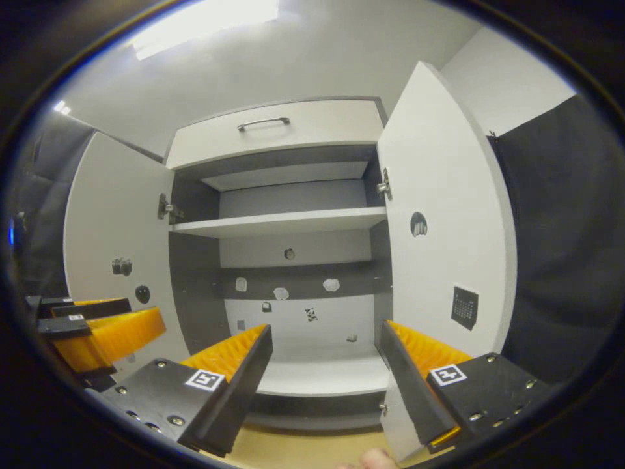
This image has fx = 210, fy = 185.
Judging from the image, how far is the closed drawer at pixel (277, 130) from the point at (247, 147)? 4.2 centimeters
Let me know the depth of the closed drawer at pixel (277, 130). 22.0 centimeters
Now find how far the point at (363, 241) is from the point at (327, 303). 13.6 centimeters
